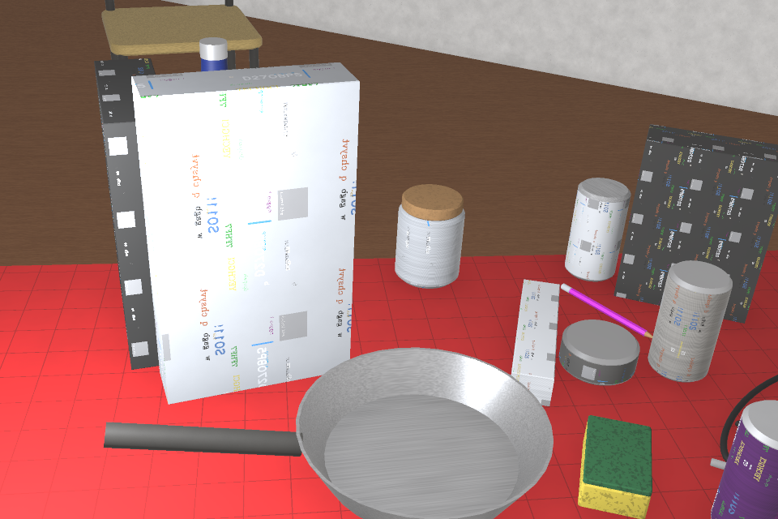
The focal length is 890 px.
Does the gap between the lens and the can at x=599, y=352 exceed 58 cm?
Yes.
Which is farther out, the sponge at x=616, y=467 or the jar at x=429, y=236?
The jar.
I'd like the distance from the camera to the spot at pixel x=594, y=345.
~97.2 cm.
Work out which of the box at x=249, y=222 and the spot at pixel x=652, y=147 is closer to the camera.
The box at x=249, y=222.
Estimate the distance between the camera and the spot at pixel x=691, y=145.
~101.9 cm.
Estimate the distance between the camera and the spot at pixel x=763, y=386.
~97.2 cm.
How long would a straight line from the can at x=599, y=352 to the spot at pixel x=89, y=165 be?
~231.5 cm.
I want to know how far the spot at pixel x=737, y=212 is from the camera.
~102.9 cm.
